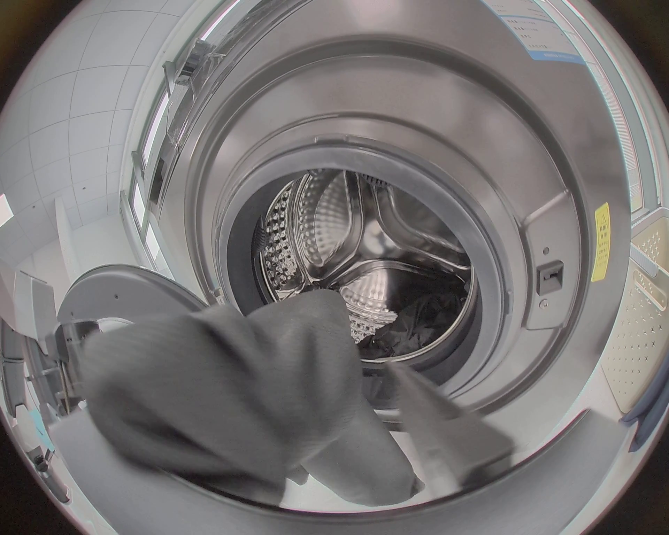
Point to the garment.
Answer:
(245, 390)

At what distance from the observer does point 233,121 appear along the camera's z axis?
0.121 meters

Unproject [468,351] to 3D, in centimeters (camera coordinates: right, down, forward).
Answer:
(12.9, 8.2, 13.9)

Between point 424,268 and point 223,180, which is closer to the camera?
point 223,180

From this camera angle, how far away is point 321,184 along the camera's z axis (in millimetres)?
430

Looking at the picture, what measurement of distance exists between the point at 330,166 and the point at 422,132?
60 mm

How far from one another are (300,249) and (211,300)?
11.49 inches

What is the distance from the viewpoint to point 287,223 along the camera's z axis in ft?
1.577

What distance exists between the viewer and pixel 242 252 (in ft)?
0.739

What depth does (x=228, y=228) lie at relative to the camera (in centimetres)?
17.4

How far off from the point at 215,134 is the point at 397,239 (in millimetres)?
364

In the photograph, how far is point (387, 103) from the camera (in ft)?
0.267

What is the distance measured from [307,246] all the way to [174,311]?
1.205 ft

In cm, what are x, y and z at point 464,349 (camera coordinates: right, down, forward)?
(13.5, 8.6, 15.2)

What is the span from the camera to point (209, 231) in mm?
201

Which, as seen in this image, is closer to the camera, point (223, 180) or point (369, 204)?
point (223, 180)

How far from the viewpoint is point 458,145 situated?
77 millimetres

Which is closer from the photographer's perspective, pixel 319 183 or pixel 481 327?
pixel 481 327
